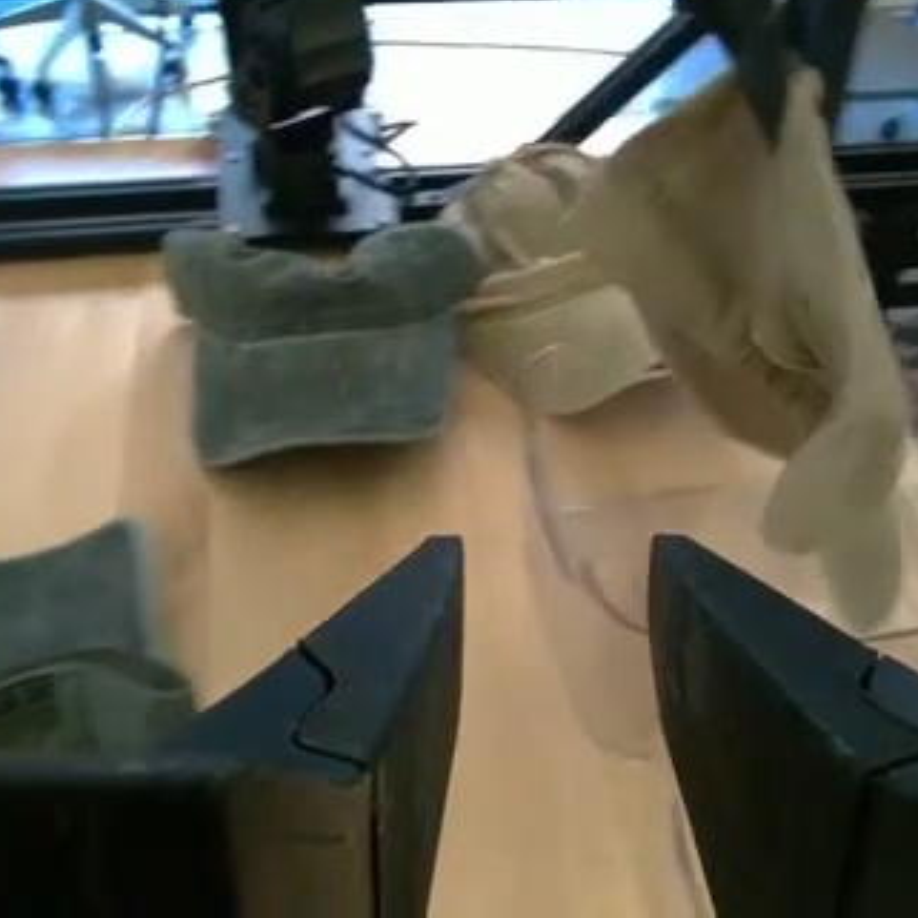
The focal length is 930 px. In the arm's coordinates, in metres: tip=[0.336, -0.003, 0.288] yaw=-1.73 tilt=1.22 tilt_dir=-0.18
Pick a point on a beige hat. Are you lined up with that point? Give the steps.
Beige hat: at (753, 264)
Spot straight below the gripper: below the picture
Error right in the picture ≈ 0.091 m
Error up in the picture ≈ 0.213 m
Picture right, in the arm's axes = (cos(yaw), sin(yaw)) = (cos(-1.73), sin(-1.73)) = (-0.159, -0.987)
Picture up, in the arm's axes = (-sin(yaw), cos(yaw)) = (0.987, -0.159)
Move = error right · picture right + error up · picture up = 0.091 · (-0.159, -0.987) + 0.213 · (0.987, -0.159) = (0.196, -0.124) m
Goal = tip + move = (0.336, -0.003) + (0.196, -0.124) = (0.532, -0.127) m
Length of the move = √(0.196² + (-0.124)²) = 0.232 m
Lined up (within 0.02 m)? 0.232 ≥ 0.02, so no
